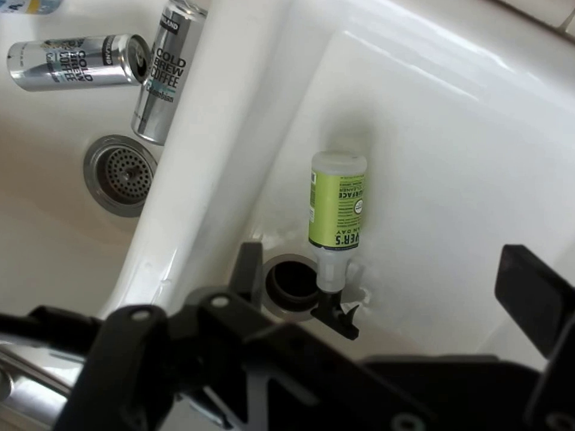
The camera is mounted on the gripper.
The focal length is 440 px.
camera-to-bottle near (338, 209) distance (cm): 52.9
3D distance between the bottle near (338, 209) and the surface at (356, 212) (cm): 2.4
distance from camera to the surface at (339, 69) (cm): 52.7
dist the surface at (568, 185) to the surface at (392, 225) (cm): 21.5
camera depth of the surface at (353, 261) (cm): 62.5
